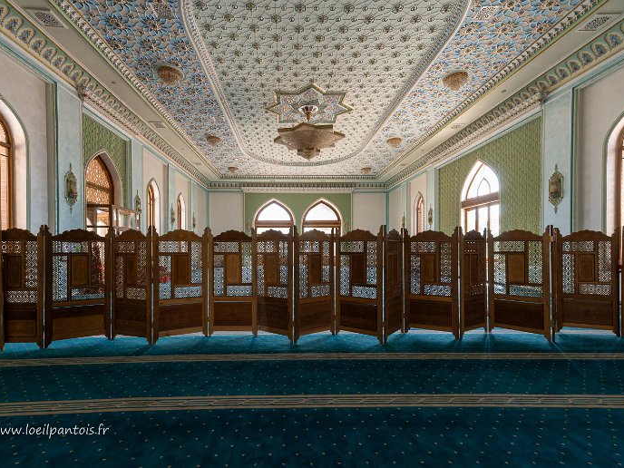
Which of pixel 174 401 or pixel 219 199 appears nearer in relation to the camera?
pixel 174 401

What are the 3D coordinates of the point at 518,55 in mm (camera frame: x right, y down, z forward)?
(3140, -2717, 5243)

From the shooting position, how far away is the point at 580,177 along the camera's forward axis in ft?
17.5

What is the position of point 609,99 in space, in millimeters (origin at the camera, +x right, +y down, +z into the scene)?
(4166, -1886, 4844)

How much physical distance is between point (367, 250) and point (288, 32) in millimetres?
3231

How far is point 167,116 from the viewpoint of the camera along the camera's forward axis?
7.35 meters

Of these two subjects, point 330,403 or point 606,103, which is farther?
point 606,103

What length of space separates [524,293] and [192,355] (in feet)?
12.3

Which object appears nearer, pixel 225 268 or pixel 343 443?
pixel 343 443

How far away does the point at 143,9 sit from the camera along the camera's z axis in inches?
162

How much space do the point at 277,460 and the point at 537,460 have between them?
1337 millimetres

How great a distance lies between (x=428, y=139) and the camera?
9008 millimetres

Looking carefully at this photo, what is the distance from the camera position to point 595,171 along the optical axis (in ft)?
16.8

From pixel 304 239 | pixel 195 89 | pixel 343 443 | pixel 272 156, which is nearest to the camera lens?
pixel 343 443

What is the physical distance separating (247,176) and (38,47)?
30.5 feet

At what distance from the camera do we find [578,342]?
3.76 meters

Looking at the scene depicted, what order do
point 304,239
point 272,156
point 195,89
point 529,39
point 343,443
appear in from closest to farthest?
point 343,443 → point 304,239 → point 529,39 → point 195,89 → point 272,156

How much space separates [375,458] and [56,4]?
5481 mm

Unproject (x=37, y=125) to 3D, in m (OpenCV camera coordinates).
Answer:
(-3.93, -1.55, 4.77)

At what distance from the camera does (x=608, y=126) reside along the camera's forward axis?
4876 mm

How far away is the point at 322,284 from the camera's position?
3.96 m

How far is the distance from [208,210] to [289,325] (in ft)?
37.4

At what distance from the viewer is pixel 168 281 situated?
420 cm
